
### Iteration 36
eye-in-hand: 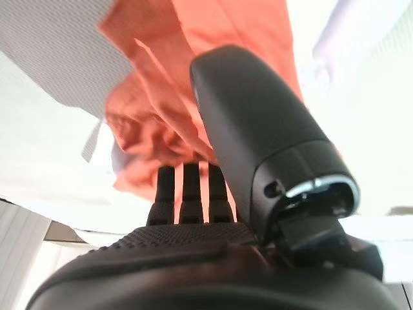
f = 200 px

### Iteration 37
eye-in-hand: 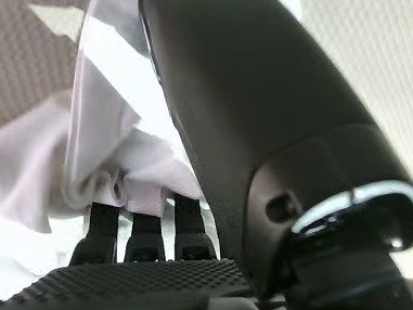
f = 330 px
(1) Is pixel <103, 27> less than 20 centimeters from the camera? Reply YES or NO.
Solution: YES.

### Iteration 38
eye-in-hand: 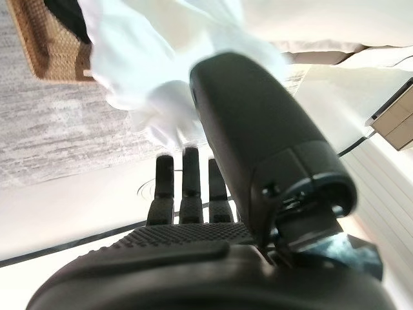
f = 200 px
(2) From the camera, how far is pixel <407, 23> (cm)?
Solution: 48.2 centimeters.
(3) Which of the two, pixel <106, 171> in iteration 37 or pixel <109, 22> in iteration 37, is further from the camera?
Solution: Pixel <106, 171> in iteration 37.
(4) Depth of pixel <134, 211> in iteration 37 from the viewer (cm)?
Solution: 13.0 centimeters.
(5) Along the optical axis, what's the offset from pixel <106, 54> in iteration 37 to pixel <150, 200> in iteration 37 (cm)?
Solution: 3.0 centimeters.
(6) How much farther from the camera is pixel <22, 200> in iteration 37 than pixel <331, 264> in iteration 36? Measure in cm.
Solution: 6.8 centimeters.
